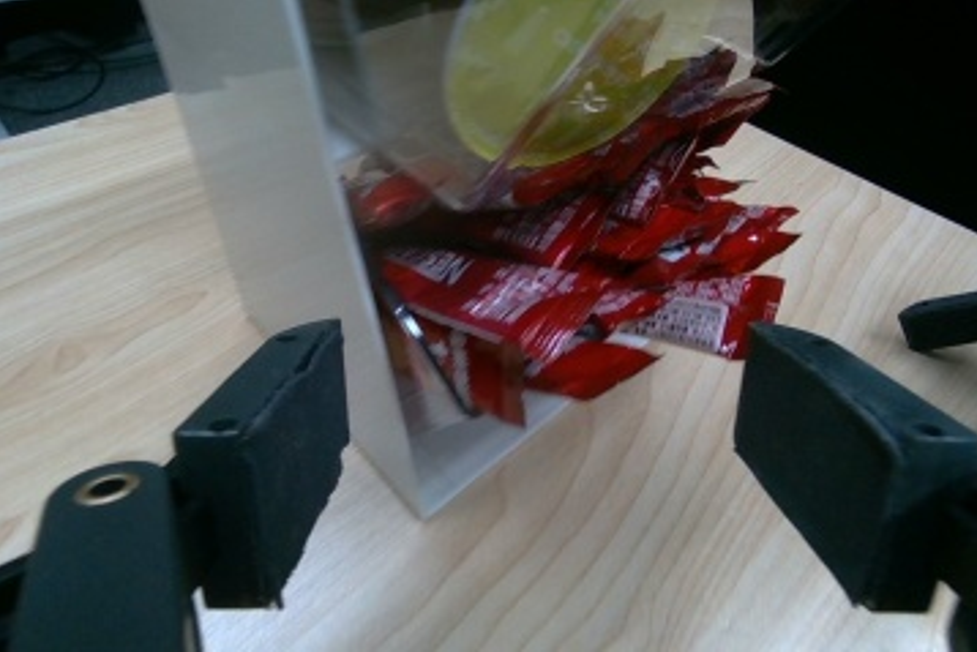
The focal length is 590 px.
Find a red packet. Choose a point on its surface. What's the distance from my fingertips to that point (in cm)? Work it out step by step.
Where the fingertips would meet: pixel (536, 364), depth ~ 11.4 cm
Red packet: pixel (713, 306), depth ~ 15.8 cm
Forward = object depth - fingertip depth = 15.8 - 11.4 = 4.4 cm
Right of the fingertips ~ 5.1 cm
Down from the fingertips ~ -1.2 cm
Distance = sqrt(forward**2 + right**2 + down**2) = sqrt(4.4**2 + 5.1**2 + (-1.2)**2) = 6.8 cm
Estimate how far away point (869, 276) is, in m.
0.320
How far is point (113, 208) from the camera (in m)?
0.301
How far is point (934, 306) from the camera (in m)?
0.271
